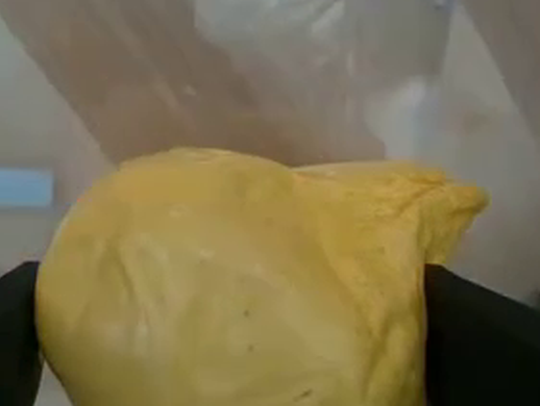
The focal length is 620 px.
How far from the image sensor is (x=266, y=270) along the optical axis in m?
0.085

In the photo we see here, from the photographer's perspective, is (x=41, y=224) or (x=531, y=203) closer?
(x=41, y=224)

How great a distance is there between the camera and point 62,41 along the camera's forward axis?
0.133m

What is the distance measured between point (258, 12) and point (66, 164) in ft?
0.186

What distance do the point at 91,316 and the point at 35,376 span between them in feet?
0.061

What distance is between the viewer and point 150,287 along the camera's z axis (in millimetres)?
83

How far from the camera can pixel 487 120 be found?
162 millimetres

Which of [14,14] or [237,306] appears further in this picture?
[14,14]

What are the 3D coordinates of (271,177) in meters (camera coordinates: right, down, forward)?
(0.000, -0.004, 0.100)

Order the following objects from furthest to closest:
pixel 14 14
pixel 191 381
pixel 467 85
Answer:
pixel 467 85, pixel 14 14, pixel 191 381

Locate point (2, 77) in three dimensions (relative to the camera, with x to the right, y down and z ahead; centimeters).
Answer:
(-6.0, -2.8, 13.3)

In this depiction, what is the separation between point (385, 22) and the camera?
14.9cm

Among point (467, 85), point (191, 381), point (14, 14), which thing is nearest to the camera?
point (191, 381)

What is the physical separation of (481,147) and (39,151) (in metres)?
0.108

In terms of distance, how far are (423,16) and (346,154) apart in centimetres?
3.6

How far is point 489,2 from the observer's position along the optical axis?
0.153 metres

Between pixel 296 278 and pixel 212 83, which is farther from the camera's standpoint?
pixel 212 83

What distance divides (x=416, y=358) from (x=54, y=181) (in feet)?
0.295

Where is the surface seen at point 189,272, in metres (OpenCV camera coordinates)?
(-0.011, 0.009, 0.083)

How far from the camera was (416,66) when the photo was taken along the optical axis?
0.153 meters

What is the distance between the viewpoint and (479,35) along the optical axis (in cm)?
15.5

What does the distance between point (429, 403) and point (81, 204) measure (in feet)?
0.204

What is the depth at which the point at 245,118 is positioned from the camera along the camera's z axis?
0.486ft
